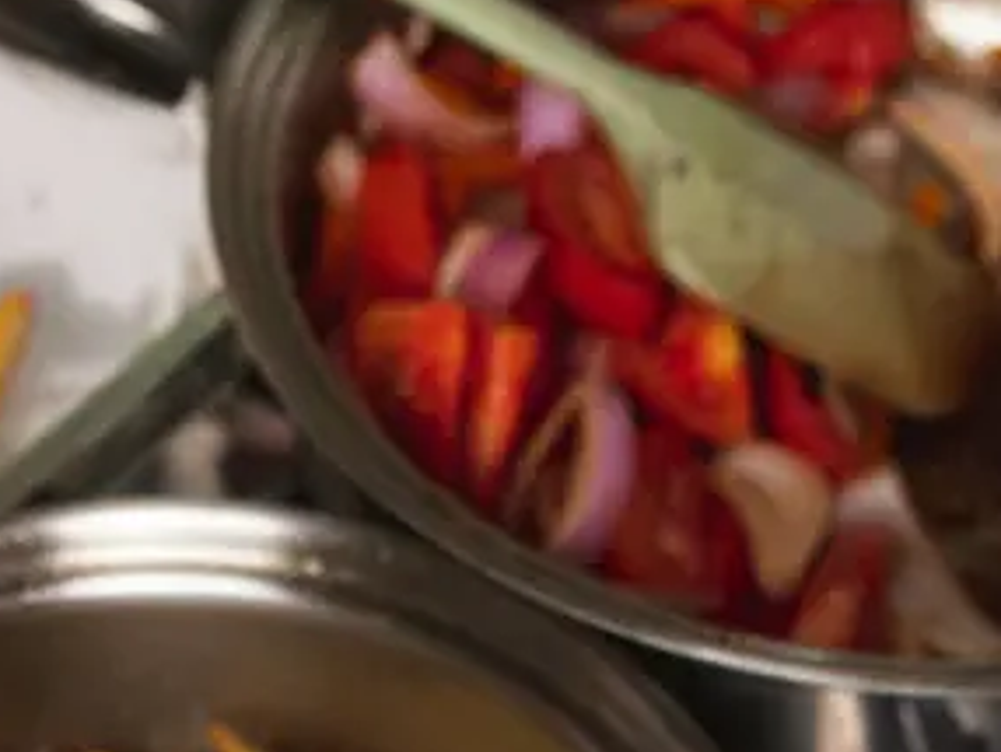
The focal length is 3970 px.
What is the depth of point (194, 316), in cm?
92.0
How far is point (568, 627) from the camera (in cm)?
78.3
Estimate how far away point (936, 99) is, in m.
0.945
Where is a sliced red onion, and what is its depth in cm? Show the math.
Position in the image: (575, 473)
Endpoints: (554, 550), (603, 382)
Size in pixels = sqrt((603 - 554)^2 + (550 - 382)^2) = 175 px
True size: about 3.7 cm
Depth = focal length * true size / size in pixels = 3970 * 3.7 / 175 = 83.9 cm
